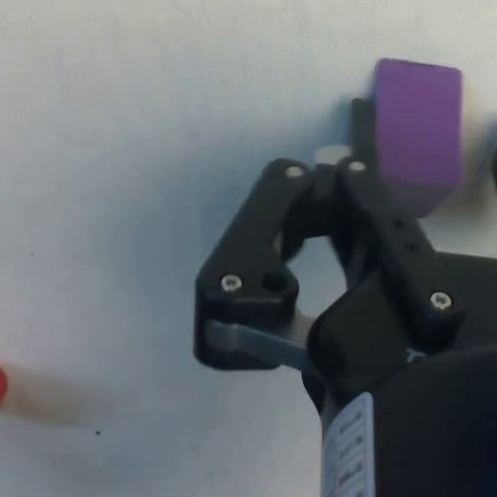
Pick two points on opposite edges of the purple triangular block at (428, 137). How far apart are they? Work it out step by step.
Real span ≈ 2.7 cm
Edges: (375, 137), (460, 137)
Apparent span = 460 − 375 = 85 px
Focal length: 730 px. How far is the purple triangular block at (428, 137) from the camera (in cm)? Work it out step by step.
Distance = focal length × real span / apparent span = 730 × 2.7 / 85 = 23.2 cm
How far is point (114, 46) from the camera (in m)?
0.238
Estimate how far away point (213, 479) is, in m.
0.354
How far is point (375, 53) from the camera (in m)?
0.241
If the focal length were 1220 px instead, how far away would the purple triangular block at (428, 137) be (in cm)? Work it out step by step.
Distance = focal length × real span / apparent span = 1220 × 2.7 / 85 = 38.8 cm
